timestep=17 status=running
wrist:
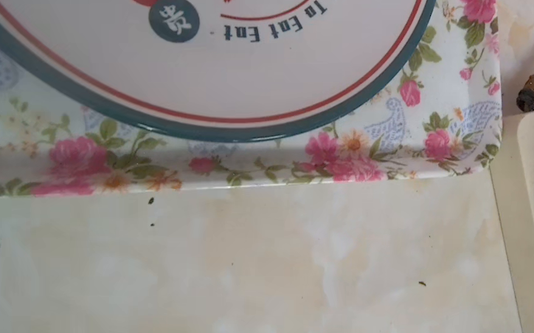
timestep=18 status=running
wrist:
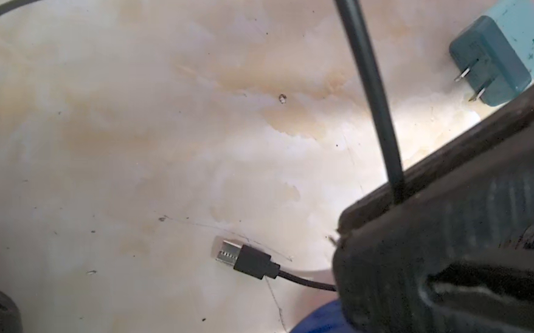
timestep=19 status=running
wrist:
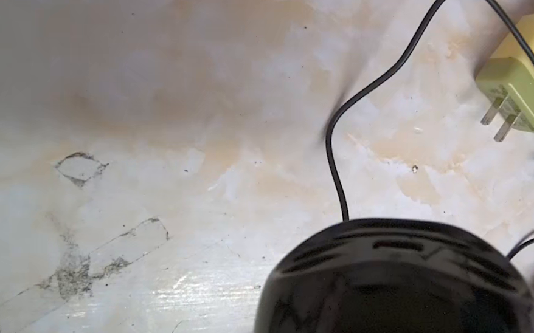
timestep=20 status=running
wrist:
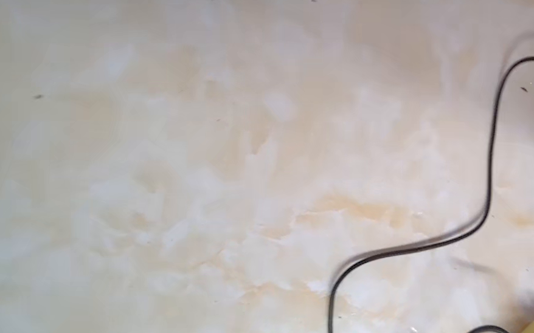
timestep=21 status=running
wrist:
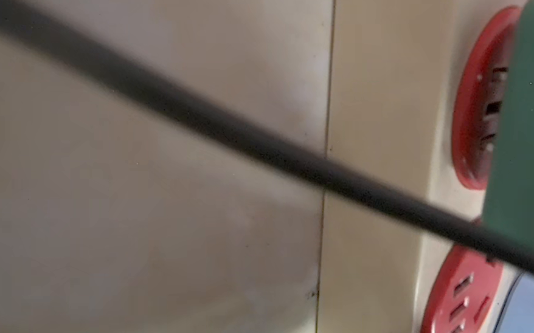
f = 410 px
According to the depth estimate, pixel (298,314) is 104 millimeters from the camera.
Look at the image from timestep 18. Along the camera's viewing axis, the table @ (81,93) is 177 millimeters out.
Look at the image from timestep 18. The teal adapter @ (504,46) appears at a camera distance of 178 millimeters.
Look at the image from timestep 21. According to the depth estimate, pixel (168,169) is 73 millimeters from the camera.
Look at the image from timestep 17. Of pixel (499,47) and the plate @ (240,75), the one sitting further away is pixel (499,47).
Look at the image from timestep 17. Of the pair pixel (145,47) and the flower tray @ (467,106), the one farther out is the flower tray @ (467,106).
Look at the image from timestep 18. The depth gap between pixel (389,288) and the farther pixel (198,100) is 118 millimeters.
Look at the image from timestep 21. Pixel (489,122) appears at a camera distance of 74 millimeters.
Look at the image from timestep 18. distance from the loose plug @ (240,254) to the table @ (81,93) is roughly 81 millimeters
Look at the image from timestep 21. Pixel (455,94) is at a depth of 69 millimeters.
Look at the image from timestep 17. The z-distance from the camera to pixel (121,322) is 189 millimeters.
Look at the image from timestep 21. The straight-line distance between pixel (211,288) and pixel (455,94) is 58 millimeters.
